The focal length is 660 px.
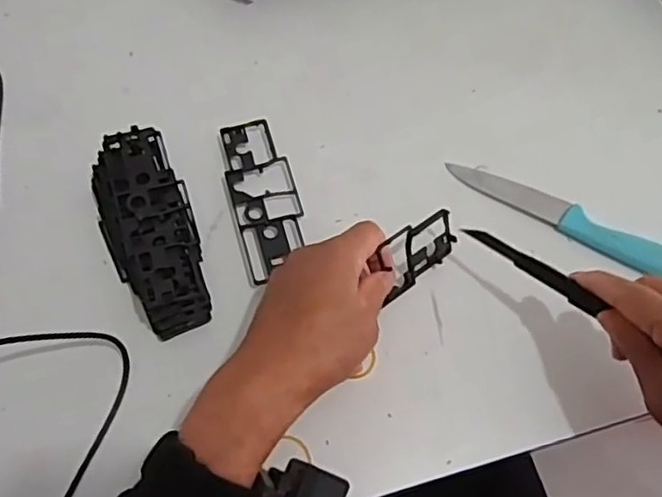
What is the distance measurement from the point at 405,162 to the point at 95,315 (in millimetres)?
237

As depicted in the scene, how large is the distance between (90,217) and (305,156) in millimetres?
152

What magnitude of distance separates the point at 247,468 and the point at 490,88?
0.347 m

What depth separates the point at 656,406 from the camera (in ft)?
1.095

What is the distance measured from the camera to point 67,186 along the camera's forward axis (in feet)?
1.450

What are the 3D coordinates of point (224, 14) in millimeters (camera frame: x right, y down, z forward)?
(-84, -185, 521)

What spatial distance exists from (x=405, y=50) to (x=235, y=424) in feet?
1.130

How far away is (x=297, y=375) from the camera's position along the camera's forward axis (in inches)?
12.15

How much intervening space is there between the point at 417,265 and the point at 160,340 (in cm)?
17.0

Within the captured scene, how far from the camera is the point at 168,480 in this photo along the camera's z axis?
299mm

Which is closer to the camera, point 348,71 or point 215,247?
point 215,247

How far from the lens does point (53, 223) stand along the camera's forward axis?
43.2 centimetres

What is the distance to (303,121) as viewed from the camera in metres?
0.476

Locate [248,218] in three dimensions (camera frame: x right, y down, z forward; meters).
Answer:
(-0.055, -0.020, 0.436)

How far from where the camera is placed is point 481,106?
50.3cm

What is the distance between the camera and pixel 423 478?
1.240 ft

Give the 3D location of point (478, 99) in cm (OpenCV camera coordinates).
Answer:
(11.2, -11.3, 50.6)

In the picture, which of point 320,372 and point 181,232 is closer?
point 320,372

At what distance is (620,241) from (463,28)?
0.696ft

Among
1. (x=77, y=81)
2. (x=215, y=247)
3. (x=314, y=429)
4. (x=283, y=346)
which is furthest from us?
(x=77, y=81)

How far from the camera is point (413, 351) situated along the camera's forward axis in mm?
408

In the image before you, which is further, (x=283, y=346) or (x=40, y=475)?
(x=40, y=475)

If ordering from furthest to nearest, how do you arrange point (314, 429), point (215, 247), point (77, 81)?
point (77, 81) → point (215, 247) → point (314, 429)
